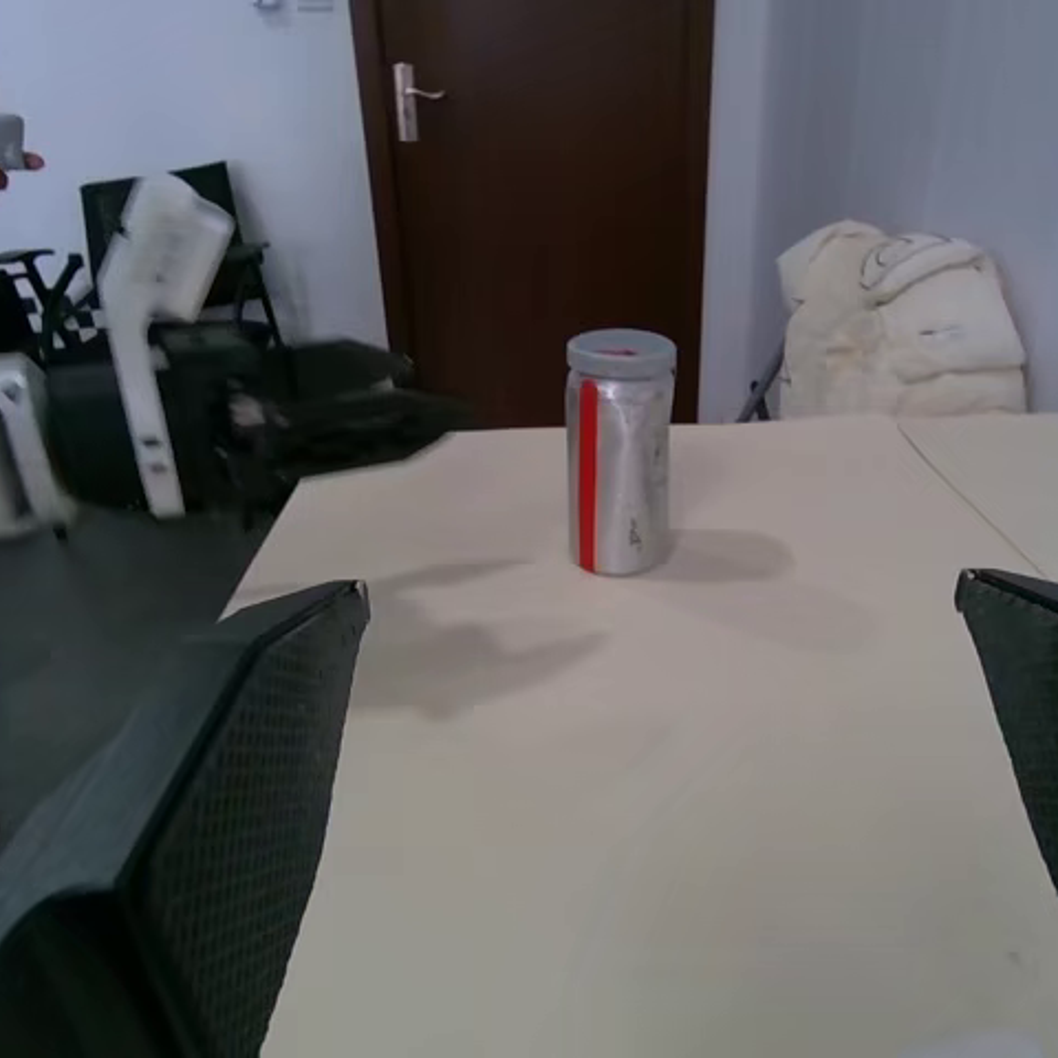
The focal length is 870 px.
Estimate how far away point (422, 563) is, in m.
0.447
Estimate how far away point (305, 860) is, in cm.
8.1
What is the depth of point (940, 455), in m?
0.574
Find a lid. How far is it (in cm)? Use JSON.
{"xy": [602, 353], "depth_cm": 39.3}
